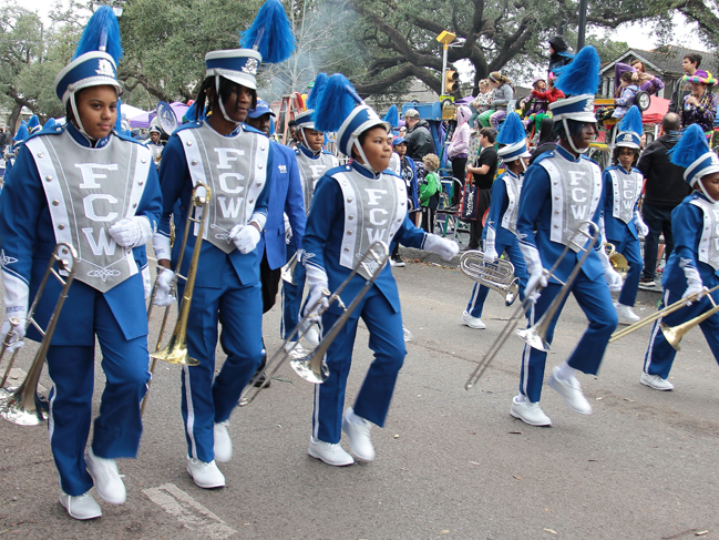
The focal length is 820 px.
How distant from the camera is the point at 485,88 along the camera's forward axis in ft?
52.2

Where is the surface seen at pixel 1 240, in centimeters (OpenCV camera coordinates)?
(-149, -12, 344)

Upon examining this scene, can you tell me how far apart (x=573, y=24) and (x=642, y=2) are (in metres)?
2.78

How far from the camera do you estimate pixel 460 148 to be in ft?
50.4

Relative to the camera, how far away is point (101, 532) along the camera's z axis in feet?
11.4

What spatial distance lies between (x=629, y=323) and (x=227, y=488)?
6.12 meters

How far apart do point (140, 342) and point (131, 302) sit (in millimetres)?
175

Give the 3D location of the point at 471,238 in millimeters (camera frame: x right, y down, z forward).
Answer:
(1804, -500, 13248)

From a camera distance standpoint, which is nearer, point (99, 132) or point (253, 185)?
point (99, 132)

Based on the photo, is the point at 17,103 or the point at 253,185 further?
the point at 17,103

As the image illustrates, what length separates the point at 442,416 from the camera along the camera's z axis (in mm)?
5285

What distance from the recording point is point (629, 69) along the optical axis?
42.6ft

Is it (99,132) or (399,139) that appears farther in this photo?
(399,139)

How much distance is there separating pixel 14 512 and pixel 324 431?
1530 mm

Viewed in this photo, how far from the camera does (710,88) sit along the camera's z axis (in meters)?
11.7

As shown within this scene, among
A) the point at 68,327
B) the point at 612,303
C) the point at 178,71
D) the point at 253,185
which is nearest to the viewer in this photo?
the point at 68,327

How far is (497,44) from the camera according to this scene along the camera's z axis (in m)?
34.2

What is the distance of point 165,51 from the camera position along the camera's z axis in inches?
1319

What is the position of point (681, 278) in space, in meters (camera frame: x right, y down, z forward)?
(2.46, 0.07, 6.25)

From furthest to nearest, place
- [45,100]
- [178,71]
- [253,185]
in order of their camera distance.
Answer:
[45,100]
[178,71]
[253,185]

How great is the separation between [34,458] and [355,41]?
3122cm

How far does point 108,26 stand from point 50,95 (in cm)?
5102

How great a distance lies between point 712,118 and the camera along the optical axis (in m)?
11.4
